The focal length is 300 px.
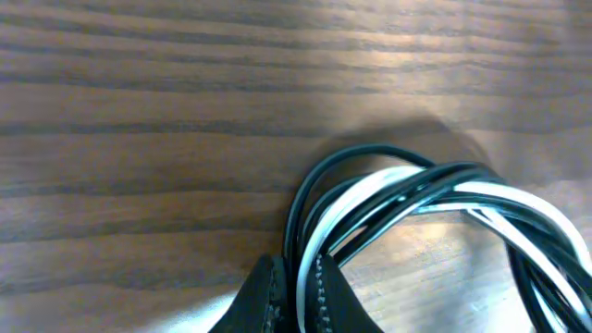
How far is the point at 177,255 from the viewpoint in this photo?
0.297 feet

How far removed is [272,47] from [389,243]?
0.276 ft

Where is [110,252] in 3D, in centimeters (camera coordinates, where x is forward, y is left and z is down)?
(8.4, 5.3, 2.4)

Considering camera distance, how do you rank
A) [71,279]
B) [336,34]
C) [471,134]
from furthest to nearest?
[471,134] > [336,34] > [71,279]

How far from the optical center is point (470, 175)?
104 millimetres

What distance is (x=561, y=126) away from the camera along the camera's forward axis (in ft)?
0.489

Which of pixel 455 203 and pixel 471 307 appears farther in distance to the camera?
pixel 471 307

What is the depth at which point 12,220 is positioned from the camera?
0.076m

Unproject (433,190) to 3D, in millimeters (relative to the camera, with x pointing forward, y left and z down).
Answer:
(98, -44, 8)

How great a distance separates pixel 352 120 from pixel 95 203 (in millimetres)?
84

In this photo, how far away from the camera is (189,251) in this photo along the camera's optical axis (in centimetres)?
9.2

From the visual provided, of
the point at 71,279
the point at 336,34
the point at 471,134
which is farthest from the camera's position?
the point at 471,134

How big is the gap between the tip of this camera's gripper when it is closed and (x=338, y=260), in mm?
15

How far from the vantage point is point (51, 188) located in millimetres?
78

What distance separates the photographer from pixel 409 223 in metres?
0.120

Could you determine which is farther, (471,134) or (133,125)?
(471,134)

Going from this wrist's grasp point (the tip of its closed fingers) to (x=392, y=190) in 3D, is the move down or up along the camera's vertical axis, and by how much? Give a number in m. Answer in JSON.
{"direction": "up", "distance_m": 0.026}

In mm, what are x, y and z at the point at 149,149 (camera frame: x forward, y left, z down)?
(86, 43, -5)

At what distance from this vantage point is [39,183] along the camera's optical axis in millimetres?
77

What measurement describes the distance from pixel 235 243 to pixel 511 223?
10.3 centimetres

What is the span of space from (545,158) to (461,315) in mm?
87

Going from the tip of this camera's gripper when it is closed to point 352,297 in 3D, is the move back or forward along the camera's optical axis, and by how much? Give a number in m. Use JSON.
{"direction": "back", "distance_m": 0.028}

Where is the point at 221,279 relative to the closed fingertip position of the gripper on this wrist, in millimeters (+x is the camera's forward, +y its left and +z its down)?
(1, 24, 2)

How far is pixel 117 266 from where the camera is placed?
85mm

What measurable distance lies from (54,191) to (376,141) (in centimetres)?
10.1

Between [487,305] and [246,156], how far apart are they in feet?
0.439

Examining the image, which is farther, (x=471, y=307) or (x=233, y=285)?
(x=471, y=307)
